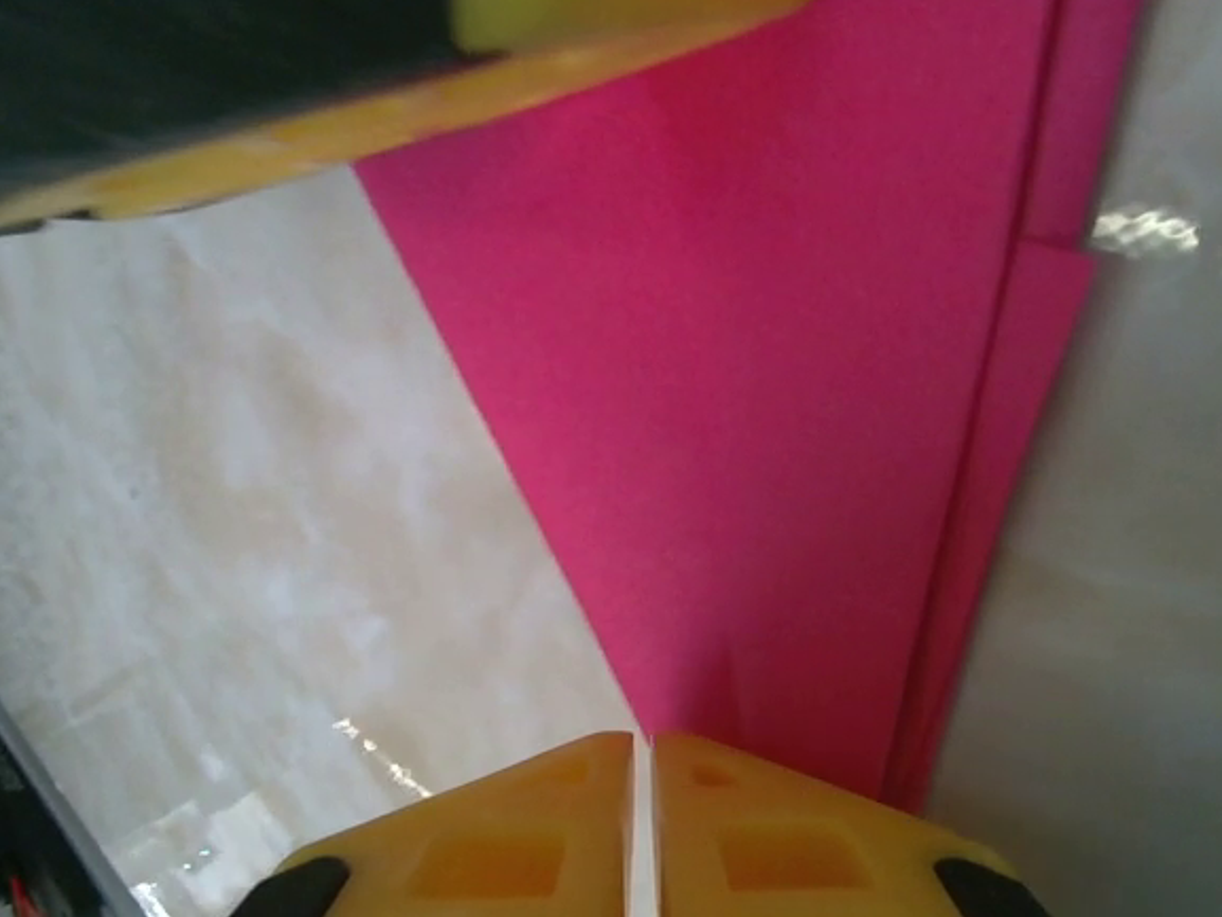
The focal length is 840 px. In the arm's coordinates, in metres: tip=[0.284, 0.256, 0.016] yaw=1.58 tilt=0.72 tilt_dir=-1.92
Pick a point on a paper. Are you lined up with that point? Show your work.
Paper: pixel (810, 363)
Spot straight below the gripper: (683, 743)
Error right in the image ≈ 0.016 m
Error up in the image ≈ 0.047 m
Image right, in the arm's axes = (cos(yaw), sin(yaw)) = (cos(1.58), sin(1.58)) = (-0.009, 1.000)
Image up, in the arm's axes = (-sin(yaw), cos(yaw)) = (-1.000, -0.009)
Move = error right · image right + error up · image up = 0.016 · (-0.009, 1.000) + 0.047 · (-1.000, -0.009) = (-0.047, 0.016) m
New position = tip + move = (0.284, 0.256) + (-0.047, 0.016) = (0.237, 0.272) m
Distance to move = √((-0.047)² + 0.016²) = 0.050 m
Lined up (within 0.02 m)? 0.050 ≥ 0.02, so no
